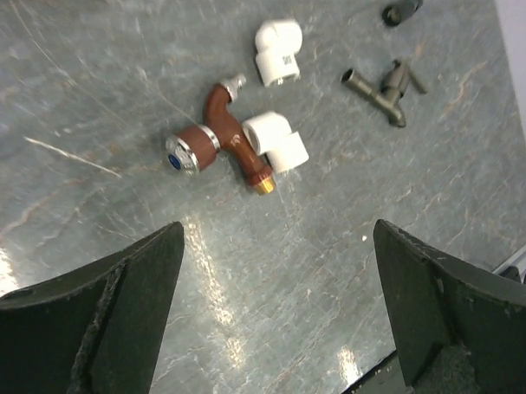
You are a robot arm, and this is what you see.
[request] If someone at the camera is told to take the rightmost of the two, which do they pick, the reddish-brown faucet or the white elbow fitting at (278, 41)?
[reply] the white elbow fitting
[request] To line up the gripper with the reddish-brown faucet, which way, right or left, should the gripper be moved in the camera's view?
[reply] left
